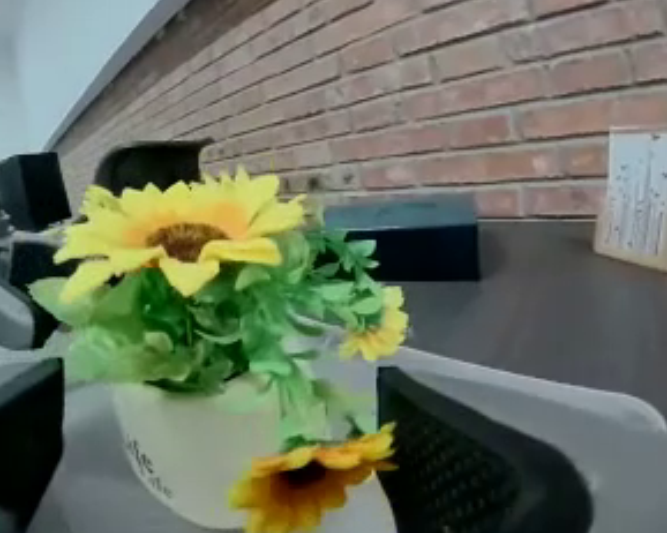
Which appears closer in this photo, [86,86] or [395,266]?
[395,266]

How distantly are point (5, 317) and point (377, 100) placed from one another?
2.146 feet

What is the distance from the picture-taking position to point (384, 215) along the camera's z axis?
0.480 meters

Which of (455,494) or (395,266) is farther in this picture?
(395,266)

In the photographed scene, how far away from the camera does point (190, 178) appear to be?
0.752 meters

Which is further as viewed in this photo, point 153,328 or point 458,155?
point 458,155

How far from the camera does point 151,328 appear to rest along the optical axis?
0.378 ft

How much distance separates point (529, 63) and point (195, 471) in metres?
0.612

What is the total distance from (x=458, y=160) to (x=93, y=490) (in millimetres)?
632

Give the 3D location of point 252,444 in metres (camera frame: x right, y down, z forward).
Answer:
(-0.029, 0.074, 0.138)

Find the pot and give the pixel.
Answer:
(225, 467)

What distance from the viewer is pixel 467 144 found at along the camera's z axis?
1.869 ft

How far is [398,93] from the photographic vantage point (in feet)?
1.965

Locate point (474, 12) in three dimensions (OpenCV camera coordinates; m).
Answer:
(0.245, -0.373, 0.470)

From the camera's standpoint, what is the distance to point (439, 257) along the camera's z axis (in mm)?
412

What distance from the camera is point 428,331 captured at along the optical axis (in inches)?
13.01

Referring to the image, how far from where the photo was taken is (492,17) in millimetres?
460

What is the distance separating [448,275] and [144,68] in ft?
4.177
